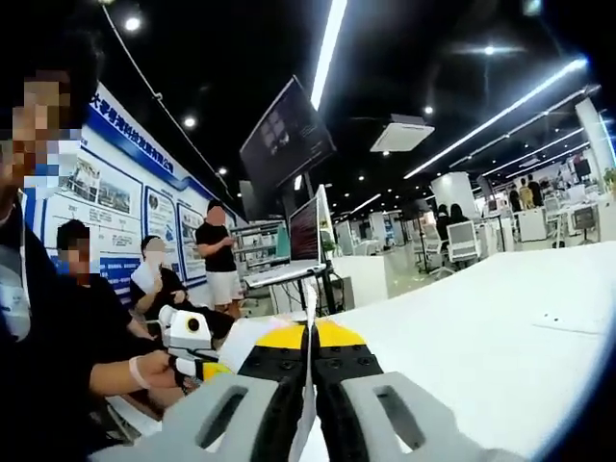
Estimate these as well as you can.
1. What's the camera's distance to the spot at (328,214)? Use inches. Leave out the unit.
145.1
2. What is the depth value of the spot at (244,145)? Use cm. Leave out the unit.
100.5
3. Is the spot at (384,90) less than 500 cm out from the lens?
yes
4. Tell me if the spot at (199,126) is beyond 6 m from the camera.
no
